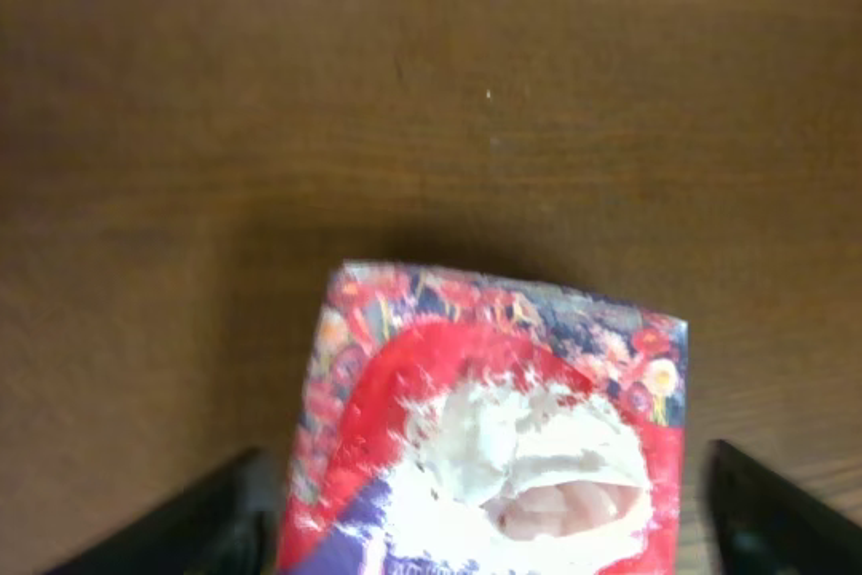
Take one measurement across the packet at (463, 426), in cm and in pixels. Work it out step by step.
True size ~ 12.6 cm
Edge pixels: (301, 416), (682, 441)
Size in the image = sqrt((682 - 301)**2 + (441 - 416)**2) = 382 px
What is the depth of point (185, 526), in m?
0.069
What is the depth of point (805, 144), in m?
0.286
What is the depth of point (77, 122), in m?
0.189
